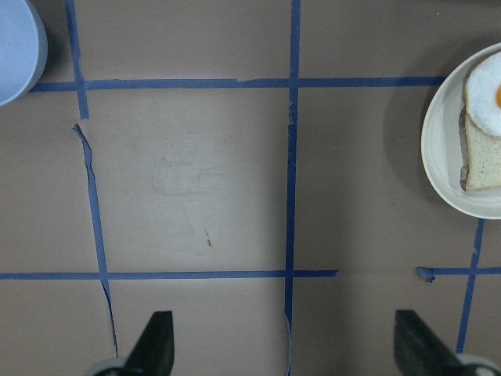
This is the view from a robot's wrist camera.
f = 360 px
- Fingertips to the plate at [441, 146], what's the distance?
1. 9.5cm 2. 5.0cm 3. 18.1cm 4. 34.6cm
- 4
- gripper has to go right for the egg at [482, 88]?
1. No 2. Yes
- 2
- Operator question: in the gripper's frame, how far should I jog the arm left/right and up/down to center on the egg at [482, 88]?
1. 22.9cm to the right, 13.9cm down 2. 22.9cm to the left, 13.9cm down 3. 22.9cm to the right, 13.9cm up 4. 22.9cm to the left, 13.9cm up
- 3
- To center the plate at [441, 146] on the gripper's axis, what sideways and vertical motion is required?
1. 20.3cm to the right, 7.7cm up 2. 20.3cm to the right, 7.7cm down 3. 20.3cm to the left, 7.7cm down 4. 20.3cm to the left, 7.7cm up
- 1
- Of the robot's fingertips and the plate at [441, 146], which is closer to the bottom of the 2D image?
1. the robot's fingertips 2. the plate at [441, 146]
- 1
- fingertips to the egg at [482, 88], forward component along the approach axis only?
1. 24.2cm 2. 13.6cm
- 1
